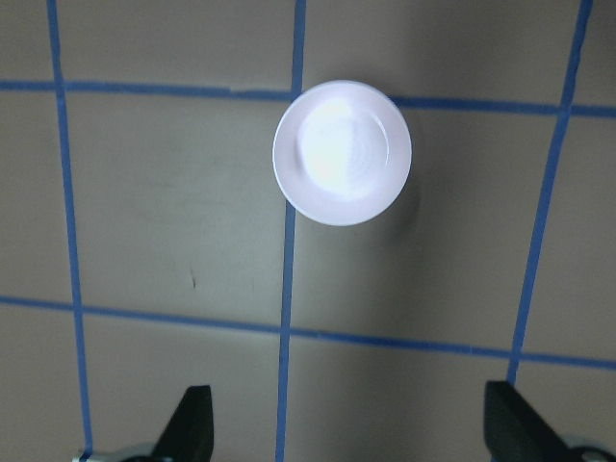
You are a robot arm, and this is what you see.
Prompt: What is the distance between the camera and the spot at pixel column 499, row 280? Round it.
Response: 17 inches or so.

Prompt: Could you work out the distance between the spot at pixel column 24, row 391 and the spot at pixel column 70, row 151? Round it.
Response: roughly 12 inches

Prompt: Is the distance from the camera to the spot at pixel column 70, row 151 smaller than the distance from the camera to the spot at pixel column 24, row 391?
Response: yep

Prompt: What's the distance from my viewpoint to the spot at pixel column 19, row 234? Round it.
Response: It's 19 inches away.

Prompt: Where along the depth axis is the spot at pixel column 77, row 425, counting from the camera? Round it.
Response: Somewhere near 21 inches.

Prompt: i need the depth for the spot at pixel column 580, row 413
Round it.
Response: Close to 18 inches.

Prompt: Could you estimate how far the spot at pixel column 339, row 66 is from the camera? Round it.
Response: I'd say 16 inches.

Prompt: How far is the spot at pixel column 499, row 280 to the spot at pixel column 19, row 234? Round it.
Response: I'd say 20 inches.

